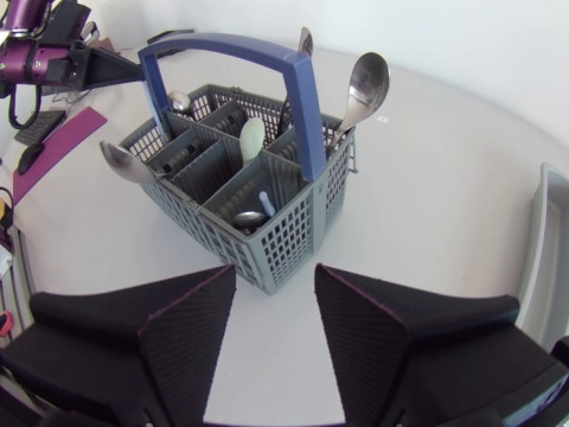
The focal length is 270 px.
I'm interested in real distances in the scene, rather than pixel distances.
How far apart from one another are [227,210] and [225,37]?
14.1cm

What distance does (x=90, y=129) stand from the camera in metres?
0.550

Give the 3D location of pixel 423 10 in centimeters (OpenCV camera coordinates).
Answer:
(32.5, -45.9, 42.4)

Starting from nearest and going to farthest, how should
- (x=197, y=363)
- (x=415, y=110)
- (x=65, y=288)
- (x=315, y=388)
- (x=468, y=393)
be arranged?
(x=468, y=393) < (x=197, y=363) < (x=315, y=388) < (x=65, y=288) < (x=415, y=110)

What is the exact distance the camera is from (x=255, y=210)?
250mm

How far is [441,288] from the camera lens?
24.7 cm

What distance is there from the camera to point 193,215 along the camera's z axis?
0.707ft

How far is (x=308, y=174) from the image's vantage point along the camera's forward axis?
0.196m

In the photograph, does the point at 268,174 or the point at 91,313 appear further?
the point at 268,174

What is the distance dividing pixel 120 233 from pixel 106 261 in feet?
0.158

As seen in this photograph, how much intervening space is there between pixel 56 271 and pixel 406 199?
1.721ft

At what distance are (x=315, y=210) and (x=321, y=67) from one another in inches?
20.07

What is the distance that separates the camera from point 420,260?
0.271 metres

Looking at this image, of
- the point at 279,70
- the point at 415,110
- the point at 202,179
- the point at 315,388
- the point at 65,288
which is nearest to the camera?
the point at 279,70

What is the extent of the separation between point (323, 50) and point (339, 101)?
0.312m

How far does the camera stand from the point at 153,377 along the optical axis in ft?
0.170

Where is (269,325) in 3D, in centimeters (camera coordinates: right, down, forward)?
(-1.4, 11.0, 24.9)

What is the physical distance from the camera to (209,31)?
2.934 ft

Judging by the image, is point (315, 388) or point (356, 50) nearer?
point (315, 388)

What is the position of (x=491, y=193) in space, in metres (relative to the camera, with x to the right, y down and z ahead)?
(0.305, -0.024, 0.311)

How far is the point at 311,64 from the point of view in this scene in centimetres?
14.4

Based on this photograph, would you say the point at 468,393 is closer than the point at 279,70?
Yes

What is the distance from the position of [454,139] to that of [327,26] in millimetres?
487
